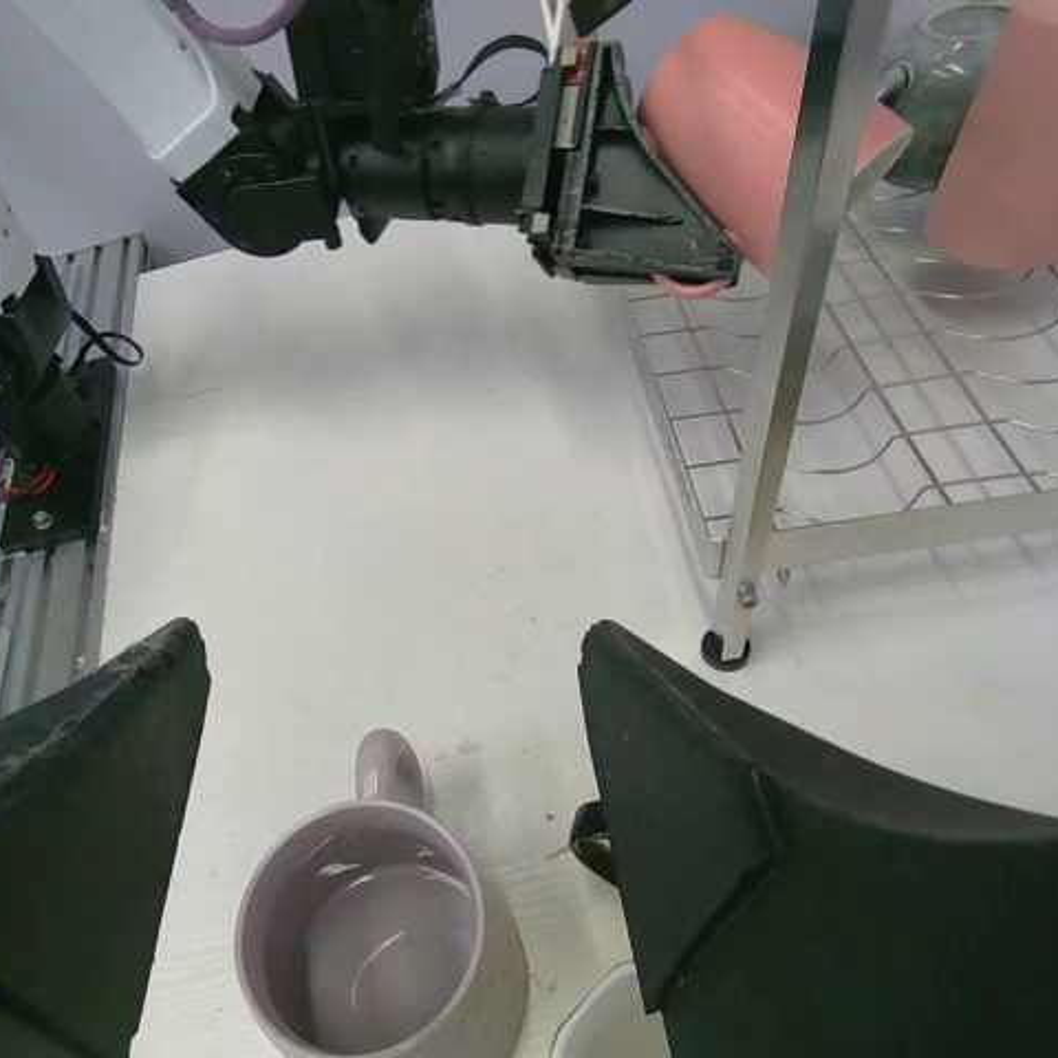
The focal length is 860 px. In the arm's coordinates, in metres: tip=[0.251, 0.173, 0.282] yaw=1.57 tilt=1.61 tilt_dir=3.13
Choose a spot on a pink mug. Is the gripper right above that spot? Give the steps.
Pink mug: pixel (719, 109)
Where the gripper would land: (534, 1003)
Gap right in the picture: about 0.131 m
Gap up in the picture: about 0.301 m
Picture right, in the arm's axes = (cos(yaw), sin(yaw)) = (cos(1.57), sin(1.57)) = (0.001, 1.000)
Picture up, in the arm's axes = (-sin(yaw), cos(yaw)) = (-1.000, 0.001)
Move = gap right * picture right + gap up * picture up = 0.131 * (0.001, 1.000) + 0.301 * (-1.000, 0.001) = (-0.301, 0.131) m
Target = tip + move = (0.251, 0.173) + (-0.301, 0.131) = (-0.050, 0.304) m
Length of the move = sqrt((-0.301)^2 + 0.131^2) = 0.328 m
Lined up (within 0.02 m)? 0.328 >= 0.02, so no
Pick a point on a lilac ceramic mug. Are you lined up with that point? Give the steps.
Lilac ceramic mug: pixel (378, 946)
Where the gripper would land: (534, 1003)
Gap right in the picture: about -0.065 m
Gap up in the picture: about 0.027 m
Picture right, in the arm's axes = (cos(yaw), sin(yaw)) = (cos(1.57), sin(1.57)) = (0.001, 1.000)
Picture up, in the arm's axes = (-sin(yaw), cos(yaw)) = (-1.000, 0.001)
Move = gap right * picture right + gap up * picture up = -0.065 * (0.001, 1.000) + 0.027 * (-1.000, 0.001) = (-0.027, -0.065) m
Target = tip + move = (0.251, 0.173) + (-0.027, -0.065) = (0.224, 0.108) m
Length of the move = sqrt((-0.027)^2 + (-0.065)^2) = 0.070 m
Lined up (within 0.02 m)? 0.070 >= 0.02, so no
